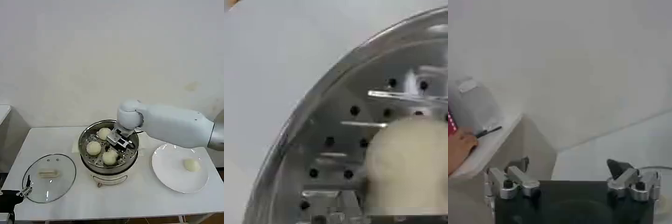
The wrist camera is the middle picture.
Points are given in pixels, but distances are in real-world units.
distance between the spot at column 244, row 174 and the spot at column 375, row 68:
0.22 metres
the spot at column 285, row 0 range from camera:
0.39 metres
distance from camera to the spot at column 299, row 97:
0.38 metres
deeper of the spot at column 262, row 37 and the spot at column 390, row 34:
the spot at column 262, row 37
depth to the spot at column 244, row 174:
0.38 metres
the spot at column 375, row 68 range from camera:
0.23 metres
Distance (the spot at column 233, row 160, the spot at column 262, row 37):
0.14 metres
